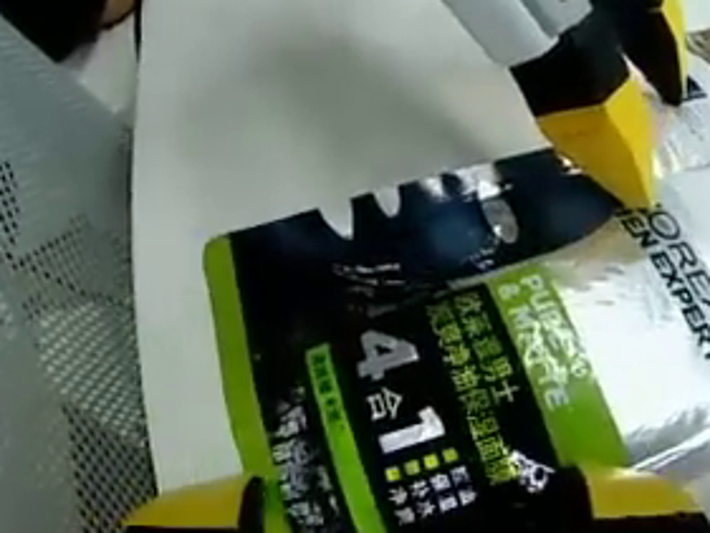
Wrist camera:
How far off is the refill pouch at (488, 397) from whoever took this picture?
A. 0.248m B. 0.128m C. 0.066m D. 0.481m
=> B. 0.128m
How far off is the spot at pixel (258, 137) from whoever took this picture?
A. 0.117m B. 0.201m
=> B. 0.201m
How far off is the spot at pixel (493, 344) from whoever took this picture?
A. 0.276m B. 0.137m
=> B. 0.137m
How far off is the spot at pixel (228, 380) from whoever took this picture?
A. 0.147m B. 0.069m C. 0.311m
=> A. 0.147m
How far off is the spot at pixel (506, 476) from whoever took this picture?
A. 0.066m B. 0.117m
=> B. 0.117m
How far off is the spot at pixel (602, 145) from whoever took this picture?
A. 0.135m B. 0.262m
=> A. 0.135m
